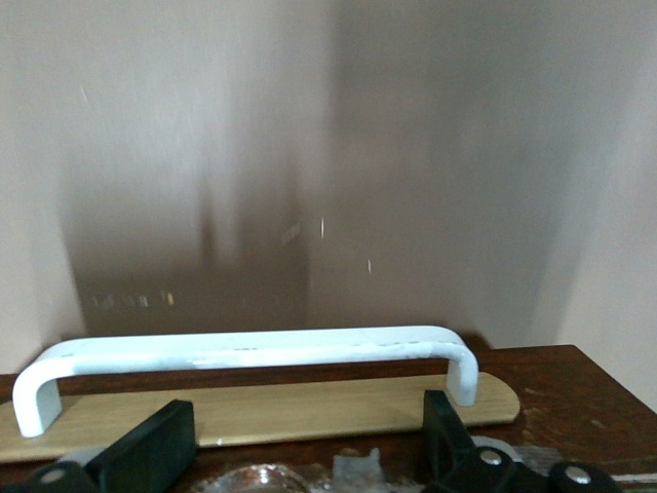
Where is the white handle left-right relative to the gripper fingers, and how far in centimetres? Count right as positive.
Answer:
-1.0
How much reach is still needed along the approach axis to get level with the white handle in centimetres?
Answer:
1.0
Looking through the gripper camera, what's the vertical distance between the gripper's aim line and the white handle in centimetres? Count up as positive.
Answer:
1.9
